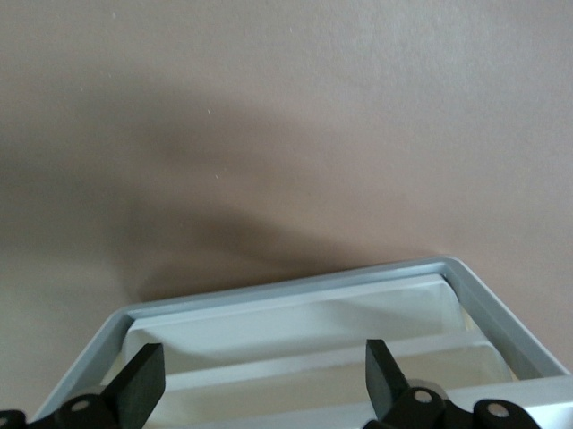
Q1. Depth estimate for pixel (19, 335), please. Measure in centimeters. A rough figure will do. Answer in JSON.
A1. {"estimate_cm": 32}

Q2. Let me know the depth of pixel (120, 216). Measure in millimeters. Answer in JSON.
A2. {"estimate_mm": 267}

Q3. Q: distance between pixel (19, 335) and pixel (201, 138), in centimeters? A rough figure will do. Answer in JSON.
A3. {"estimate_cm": 26}

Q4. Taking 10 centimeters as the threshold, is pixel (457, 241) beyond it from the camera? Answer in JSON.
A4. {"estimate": true}

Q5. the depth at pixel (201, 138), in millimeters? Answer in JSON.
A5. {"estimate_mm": 242}

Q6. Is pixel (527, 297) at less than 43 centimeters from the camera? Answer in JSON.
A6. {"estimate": true}

